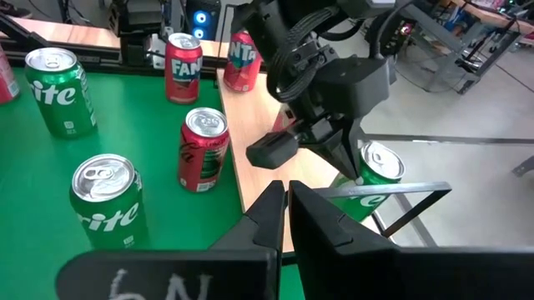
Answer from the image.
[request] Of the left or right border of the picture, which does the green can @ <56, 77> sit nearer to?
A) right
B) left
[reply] B
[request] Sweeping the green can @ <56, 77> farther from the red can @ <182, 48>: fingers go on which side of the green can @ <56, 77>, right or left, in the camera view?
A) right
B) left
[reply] A
